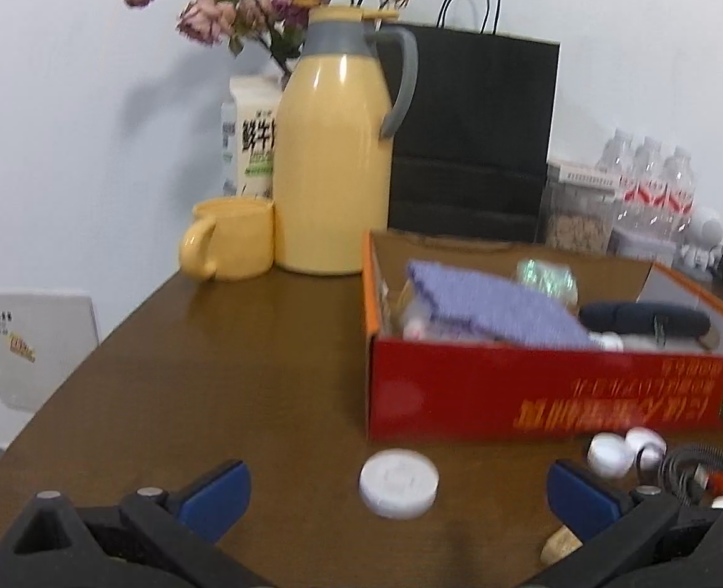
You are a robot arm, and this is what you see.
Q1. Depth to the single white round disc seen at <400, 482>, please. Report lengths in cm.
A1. 22.5 centimetres

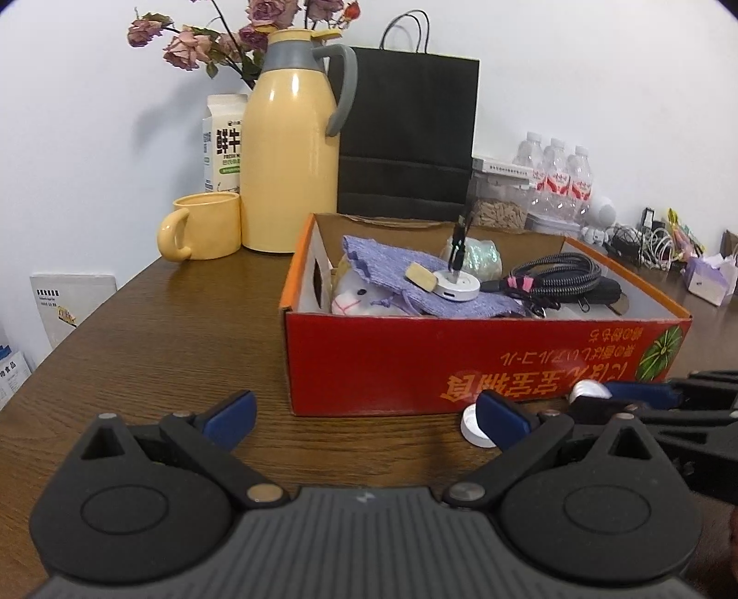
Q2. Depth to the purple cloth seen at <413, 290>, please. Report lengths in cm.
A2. 22.0 centimetres

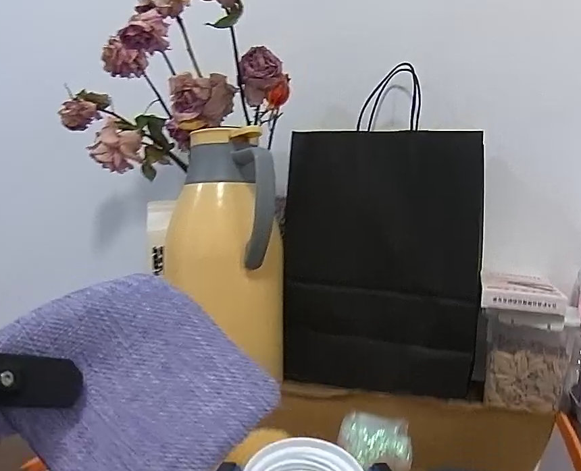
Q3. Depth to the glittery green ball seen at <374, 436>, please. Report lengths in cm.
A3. 35.3 centimetres

